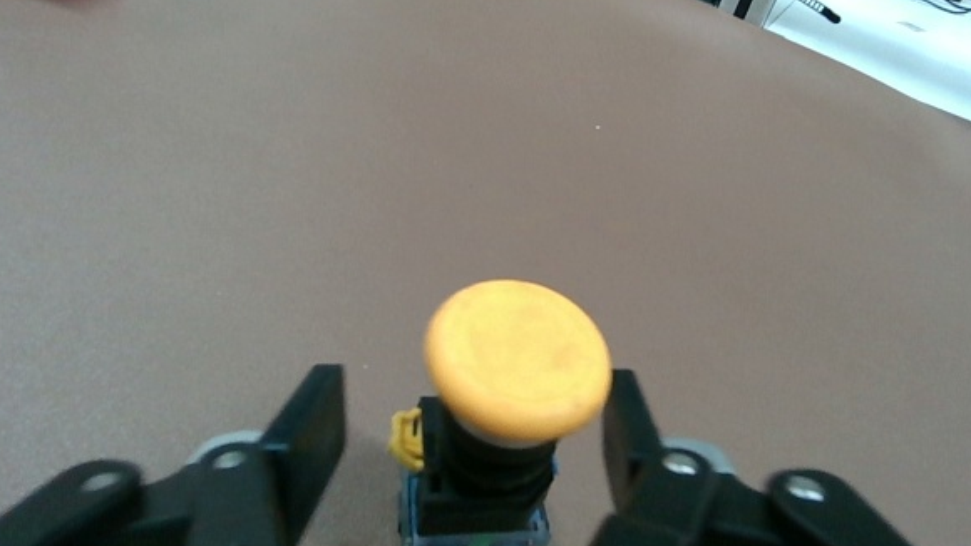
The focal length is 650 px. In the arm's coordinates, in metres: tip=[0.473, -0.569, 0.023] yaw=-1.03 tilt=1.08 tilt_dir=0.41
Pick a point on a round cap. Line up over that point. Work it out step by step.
Round cap: pixel (519, 359)
Where the gripper would land: (473, 421)
Gap right in the picture ≈ 0.001 m
Gap up in the picture ≈ -0.016 m (measured parallel to the ground, though from here the point appears above the landing spot)
Picture right, in the arm's axes = (cos(yaw), sin(yaw)) = (cos(-1.03), sin(-1.03)) = (0.515, -0.857)
Picture up, in the arm's axes = (-sin(yaw), cos(yaw)) = (0.857, 0.515)
Move = gap right * picture right + gap up * picture up = 0.001 * (0.515, -0.857) + (-0.016) * (0.857, 0.515) = (-0.013, -0.009) m
Target = tip + move = (0.473, -0.569) + (-0.013, -0.009) = (0.460, -0.578) m
Length of the move = sqrt((-0.013)^2 + (-0.009)^2) = 0.016 m
Lined up already (within 0.02 m)? 0.016 < 0.02, so yes
